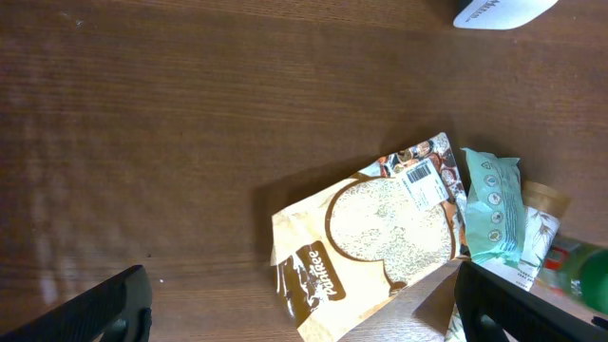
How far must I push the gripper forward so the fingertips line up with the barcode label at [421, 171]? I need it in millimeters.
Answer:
Approximately 228 mm
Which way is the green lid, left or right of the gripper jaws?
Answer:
Right
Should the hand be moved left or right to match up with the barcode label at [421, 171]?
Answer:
Right
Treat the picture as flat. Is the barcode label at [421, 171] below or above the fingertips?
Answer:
Above
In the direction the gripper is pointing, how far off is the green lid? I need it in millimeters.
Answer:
Approximately 155 mm
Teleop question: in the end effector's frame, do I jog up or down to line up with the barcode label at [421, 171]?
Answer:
Down
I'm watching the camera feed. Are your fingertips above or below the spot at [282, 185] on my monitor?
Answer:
Below
